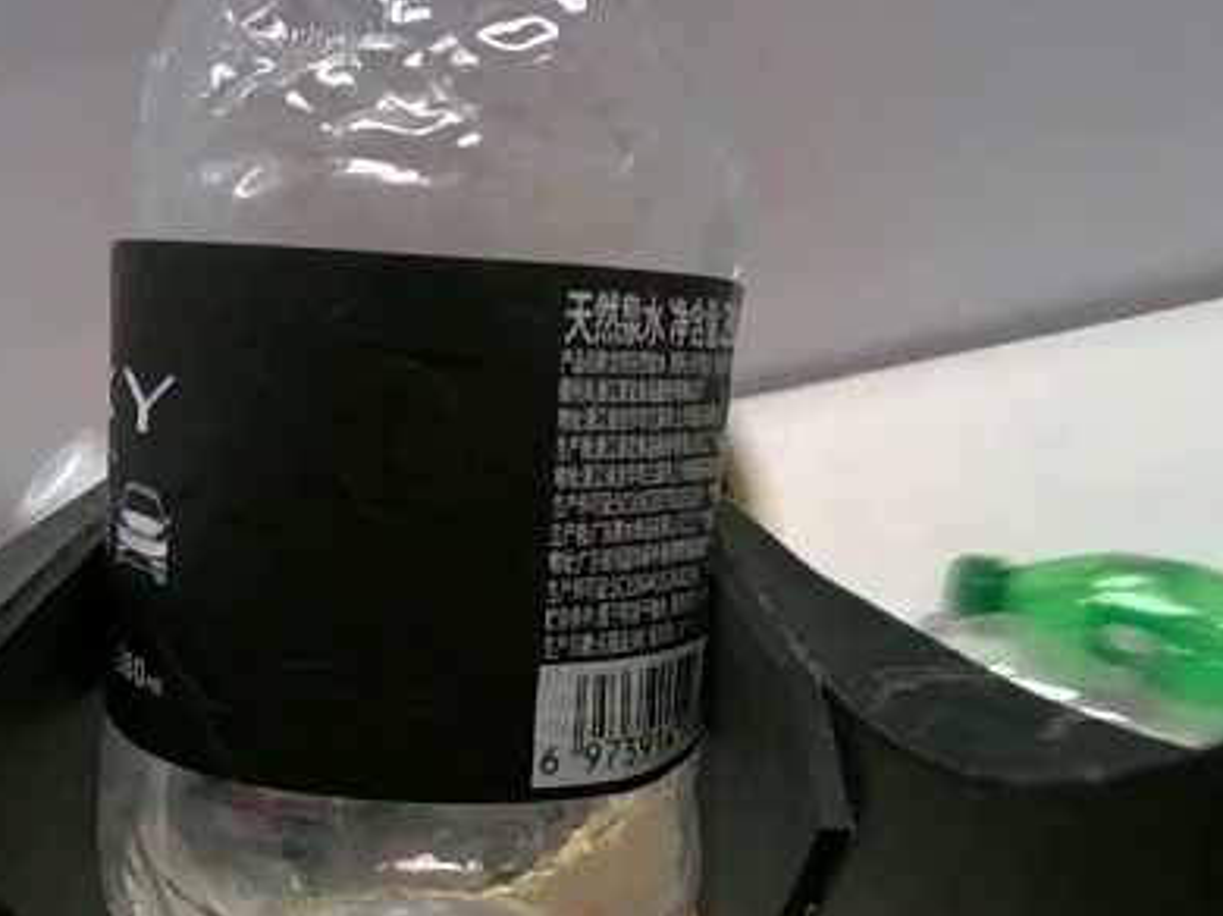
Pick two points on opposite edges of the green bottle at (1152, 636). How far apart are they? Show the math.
Physical size ≈ 5.4 cm
Endpoints: (1144, 681), (1166, 560)
Size in the image = √((1166 - 1144)² + (681 - 560)²) = 123 px
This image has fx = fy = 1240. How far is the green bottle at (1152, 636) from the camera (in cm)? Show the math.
Distance = focal length × physical size / size in the image = 1240 × 5.4 / 123 = 54.4 cm
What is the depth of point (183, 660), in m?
0.101
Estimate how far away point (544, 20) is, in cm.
10.3
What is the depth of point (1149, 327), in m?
0.670
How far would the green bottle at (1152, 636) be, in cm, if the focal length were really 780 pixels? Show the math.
Distance = focal length × physical size / size in the image = 780 × 5.4 / 123 = 34.2 cm
